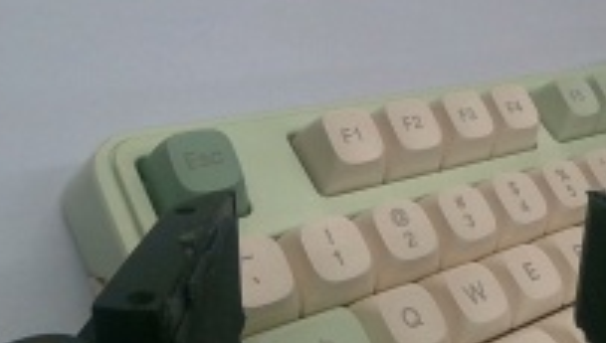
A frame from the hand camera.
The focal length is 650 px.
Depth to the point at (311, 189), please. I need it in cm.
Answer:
About 15.2 centimeters.
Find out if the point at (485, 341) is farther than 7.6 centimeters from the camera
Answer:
Yes.
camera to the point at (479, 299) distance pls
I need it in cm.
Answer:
About 13.9 centimeters.
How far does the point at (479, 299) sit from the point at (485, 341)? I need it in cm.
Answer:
About 0.9 centimeters.
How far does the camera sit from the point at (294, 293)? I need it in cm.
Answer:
About 12.5 centimeters.
